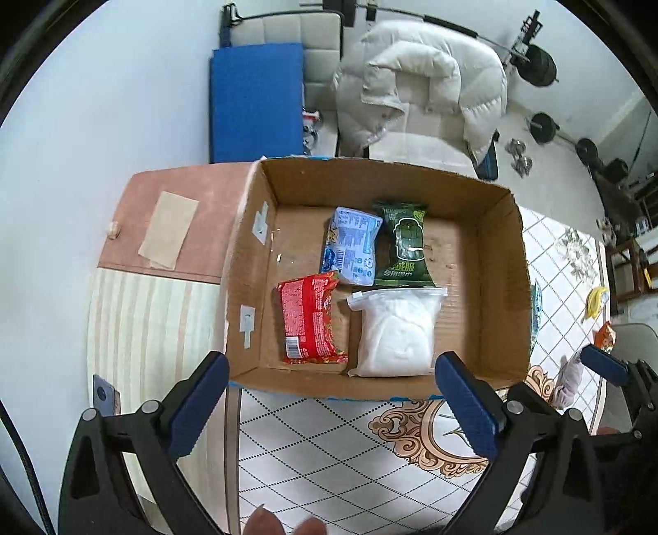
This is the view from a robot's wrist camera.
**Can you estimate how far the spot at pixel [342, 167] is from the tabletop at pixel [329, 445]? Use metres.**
~0.368 meters

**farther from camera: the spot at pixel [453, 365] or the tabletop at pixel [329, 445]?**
the tabletop at pixel [329, 445]

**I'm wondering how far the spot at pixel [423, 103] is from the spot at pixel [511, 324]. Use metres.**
~0.759 meters

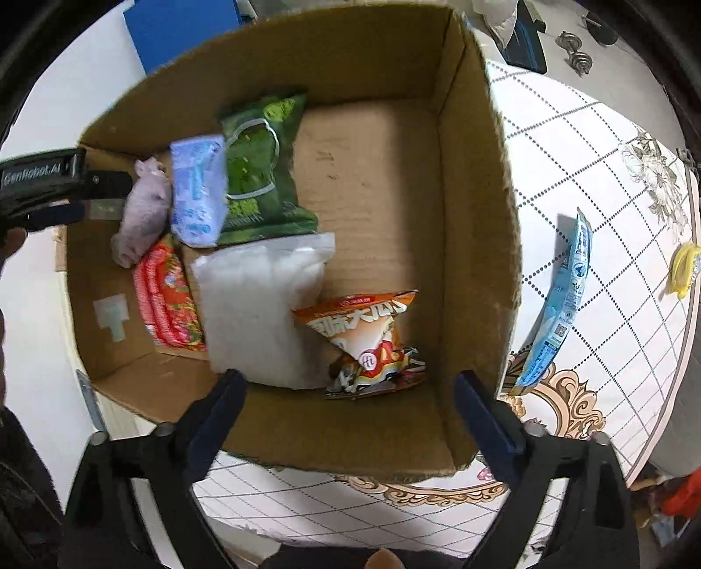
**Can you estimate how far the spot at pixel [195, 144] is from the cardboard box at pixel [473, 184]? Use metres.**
~0.212 meters

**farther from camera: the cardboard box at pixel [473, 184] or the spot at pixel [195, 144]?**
the spot at pixel [195, 144]

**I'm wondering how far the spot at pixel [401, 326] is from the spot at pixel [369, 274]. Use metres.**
~0.049 meters

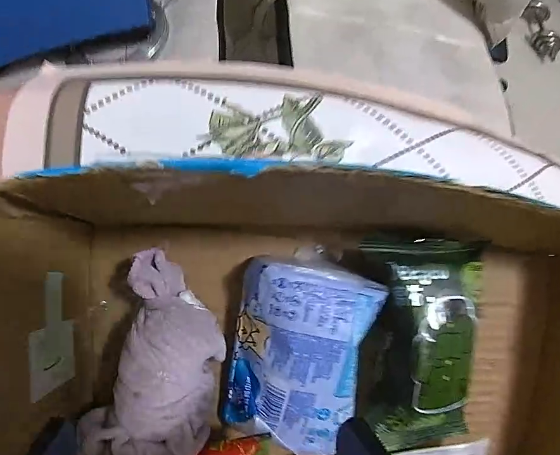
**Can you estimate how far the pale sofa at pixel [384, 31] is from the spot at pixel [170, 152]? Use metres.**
~0.555 meters

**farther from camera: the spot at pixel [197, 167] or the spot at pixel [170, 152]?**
the spot at pixel [170, 152]

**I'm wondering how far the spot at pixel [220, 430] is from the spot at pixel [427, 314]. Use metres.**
~0.129 meters

